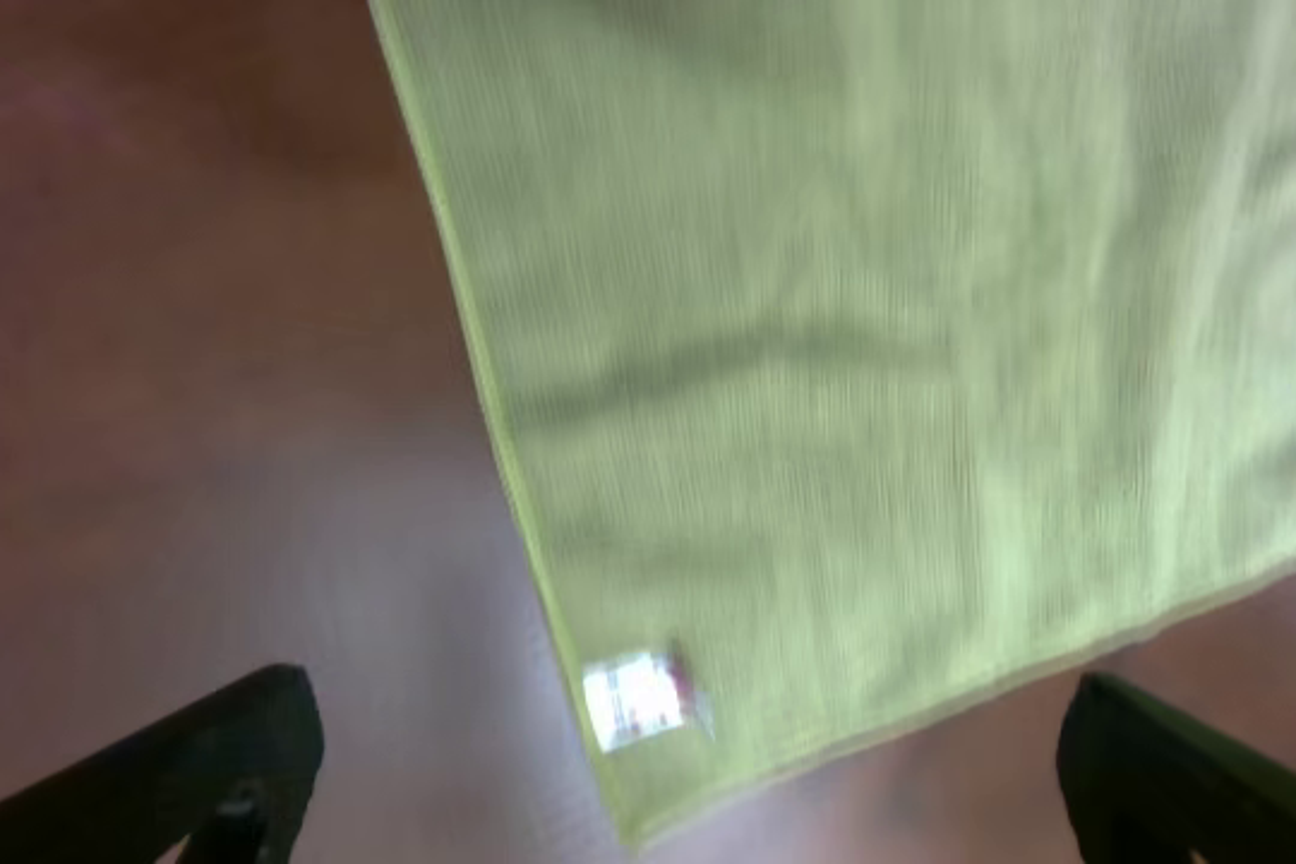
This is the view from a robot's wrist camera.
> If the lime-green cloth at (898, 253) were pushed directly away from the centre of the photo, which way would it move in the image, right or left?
right
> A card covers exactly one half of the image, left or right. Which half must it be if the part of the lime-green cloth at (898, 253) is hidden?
right
